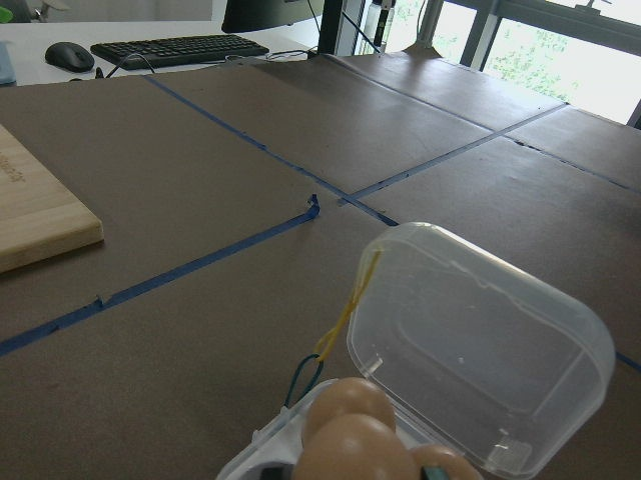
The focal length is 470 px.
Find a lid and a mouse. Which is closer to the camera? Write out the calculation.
Lid: pixel (495, 362), depth ≈ 20.3 cm
Mouse: pixel (67, 55), depth ≈ 90.5 cm
Comparison: 20.3 < 90.5
Closer to the camera: lid
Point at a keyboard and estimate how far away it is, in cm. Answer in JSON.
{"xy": [183, 50], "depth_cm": 110.2}
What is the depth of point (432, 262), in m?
0.189
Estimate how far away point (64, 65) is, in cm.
90.0
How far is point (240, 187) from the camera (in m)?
0.469
